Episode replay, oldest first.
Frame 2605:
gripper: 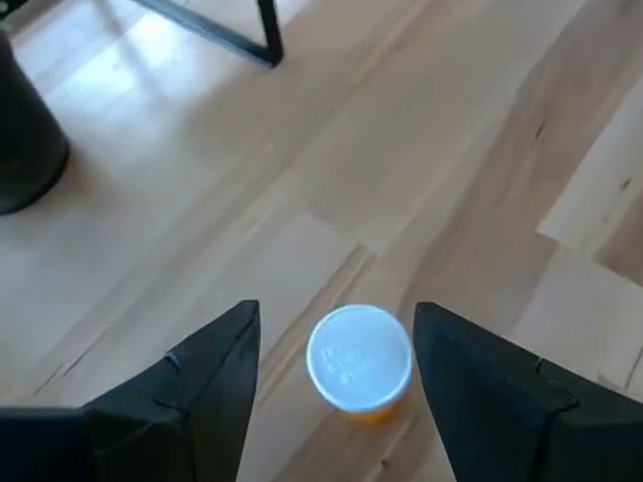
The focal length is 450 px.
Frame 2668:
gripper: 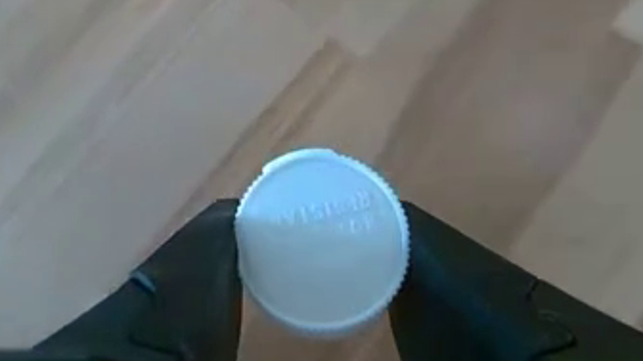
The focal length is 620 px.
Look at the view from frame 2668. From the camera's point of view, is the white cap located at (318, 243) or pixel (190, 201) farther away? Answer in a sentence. Pixel (190, 201) is the more distant one.
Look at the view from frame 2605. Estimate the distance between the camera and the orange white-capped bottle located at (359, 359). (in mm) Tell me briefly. 110 mm.
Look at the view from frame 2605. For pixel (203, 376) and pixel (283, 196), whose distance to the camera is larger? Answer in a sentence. It's pixel (283, 196).
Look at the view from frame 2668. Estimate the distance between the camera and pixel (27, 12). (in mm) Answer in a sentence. I'd say 168 mm.
